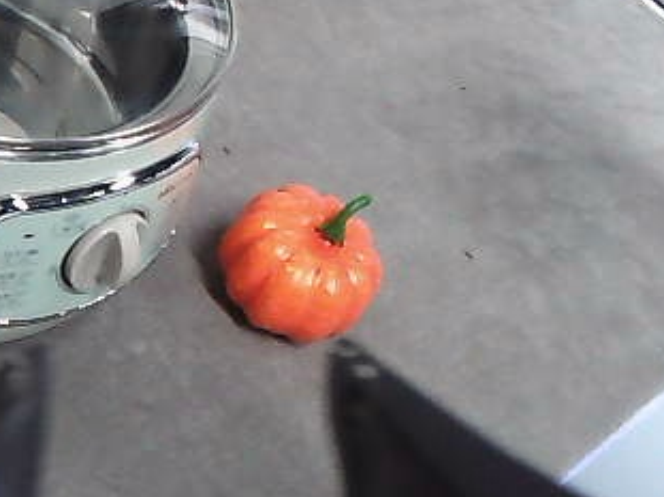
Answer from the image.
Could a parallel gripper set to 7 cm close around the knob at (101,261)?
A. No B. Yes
B
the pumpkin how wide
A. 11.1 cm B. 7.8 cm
B
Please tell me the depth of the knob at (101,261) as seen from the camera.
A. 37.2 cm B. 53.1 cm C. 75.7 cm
A
